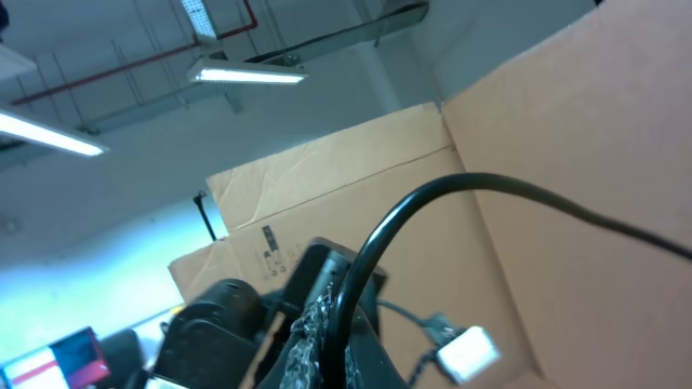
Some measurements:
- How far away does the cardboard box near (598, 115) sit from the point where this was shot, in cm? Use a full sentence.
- In camera coordinates, the cardboard box near (598, 115) has a depth of 49.9 centimeters.
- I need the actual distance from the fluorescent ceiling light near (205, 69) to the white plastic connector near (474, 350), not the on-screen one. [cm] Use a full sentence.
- distance from the fluorescent ceiling light near (205, 69) to the white plastic connector near (474, 350) is roughly 311.8 centimeters
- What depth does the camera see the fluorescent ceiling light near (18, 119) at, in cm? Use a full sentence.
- Relative to the camera, the fluorescent ceiling light near (18, 119) sits at a depth of 245.5 centimeters.
